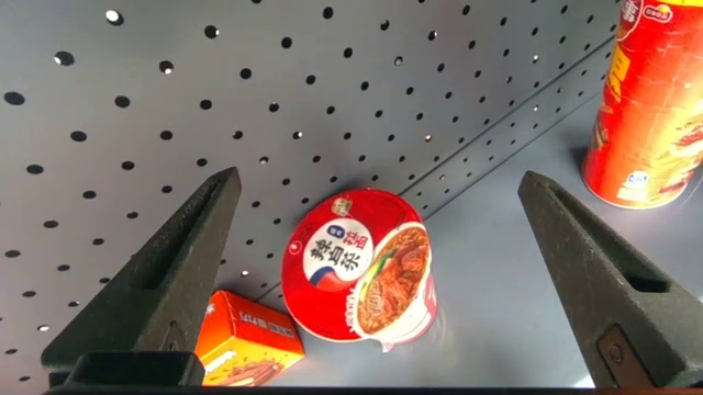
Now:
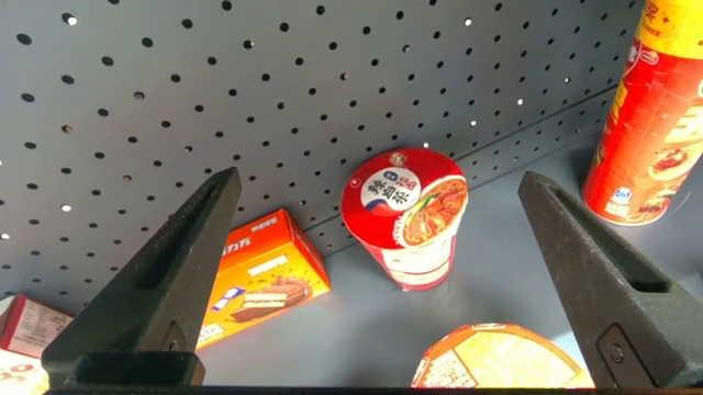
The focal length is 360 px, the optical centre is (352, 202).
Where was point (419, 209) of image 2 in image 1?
[373, 275]
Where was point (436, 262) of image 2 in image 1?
[412, 325]
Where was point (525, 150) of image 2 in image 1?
[500, 147]
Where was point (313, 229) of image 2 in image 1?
[268, 295]
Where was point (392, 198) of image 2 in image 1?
[341, 263]
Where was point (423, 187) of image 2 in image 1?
[375, 243]
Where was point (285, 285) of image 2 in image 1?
[246, 372]
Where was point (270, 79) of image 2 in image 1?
[135, 165]
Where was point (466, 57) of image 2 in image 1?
[396, 68]
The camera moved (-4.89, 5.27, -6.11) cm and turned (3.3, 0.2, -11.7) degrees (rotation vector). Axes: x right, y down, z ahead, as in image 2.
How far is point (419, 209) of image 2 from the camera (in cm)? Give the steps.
Same point in image 1: (373, 275)
Lens distortion: small
With the camera's turn undone = (373, 275) rotated by (-3.3, -0.2, 11.7) degrees = (354, 299)
Parallax in y = 299 - 209 = 90 px
Pixels from centre = 299 - 202 = 97 px
Depth = (focal length * move down - pixels from centre * move ahead) / parallax = (360 * 5.27 - 97 * (-6.11)) / 90 = (1897.2 - (-592.67)) / 90 = 2489.87 / 90 = 27.7 cm
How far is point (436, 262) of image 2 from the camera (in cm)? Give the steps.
Same point in image 1: (412, 325)
Lens distortion: small
With the camera's turn undone = (412, 325) rotated by (-3.3, -0.2, 11.7) degrees = (383, 358)
Parallax in y = 358 - 262 = 96 px
Pixels from centre = 358 - 202 = 156 px
Depth = (focal length * move down - pixels from centre * move ahead) / parallax = (360 * 5.27 - 156 * (-6.11)) / 96 = (1897.2 - (-953.16)) / 96 = 2850.36 / 96 = 29.7 cm
